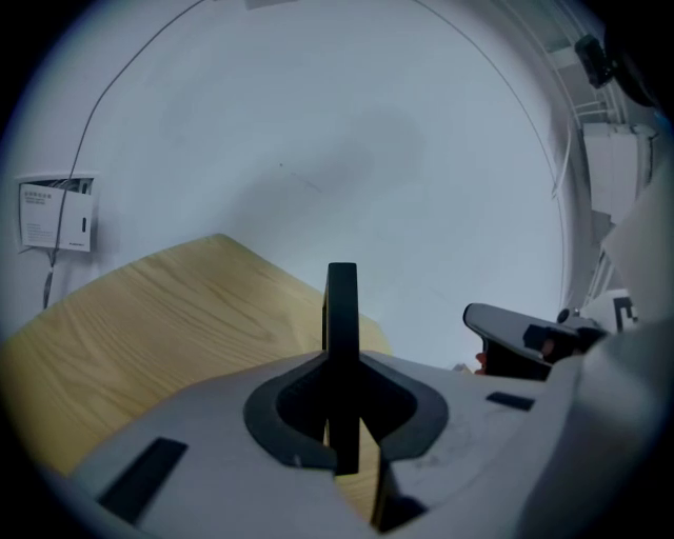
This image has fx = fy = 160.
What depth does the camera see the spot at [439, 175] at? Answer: 40.7 centimetres.
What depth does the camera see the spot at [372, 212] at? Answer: 42.7 centimetres.
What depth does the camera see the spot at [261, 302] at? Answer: 28.4 centimetres.
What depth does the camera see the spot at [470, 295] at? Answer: 58.7 centimetres.
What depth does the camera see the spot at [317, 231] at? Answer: 42.8 centimetres.
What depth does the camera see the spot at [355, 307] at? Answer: 9.2 centimetres.
